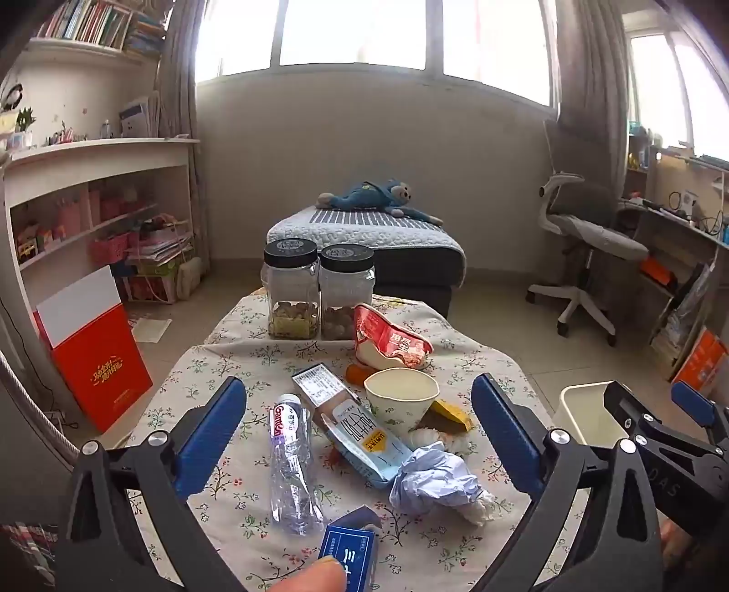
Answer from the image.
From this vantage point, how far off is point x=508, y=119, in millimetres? Depth: 1063 millimetres.
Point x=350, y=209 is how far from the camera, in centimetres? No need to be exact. About 101 centimetres.
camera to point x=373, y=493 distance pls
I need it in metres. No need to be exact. 0.25 metres or so.
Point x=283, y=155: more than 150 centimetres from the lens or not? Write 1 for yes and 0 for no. 0
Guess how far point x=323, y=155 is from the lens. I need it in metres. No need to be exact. It's about 1.17 metres away.
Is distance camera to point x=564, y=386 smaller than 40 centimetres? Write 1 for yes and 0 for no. 0
